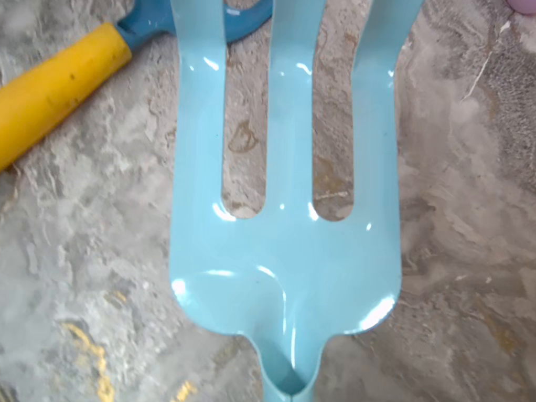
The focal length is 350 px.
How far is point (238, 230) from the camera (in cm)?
10.5
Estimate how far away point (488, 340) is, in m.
0.148
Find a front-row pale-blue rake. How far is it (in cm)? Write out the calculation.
Location: (285, 277)
Edges: (170, 236), (400, 258)
Apparent size = √((400 - 170)² + (258 - 236)²) = 231 px
Physical size ≈ 7.0 cm
Depth = focal length · physical size / apparent size = 350 · 7.0 / 231 = 10.6 cm
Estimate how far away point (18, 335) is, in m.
0.153
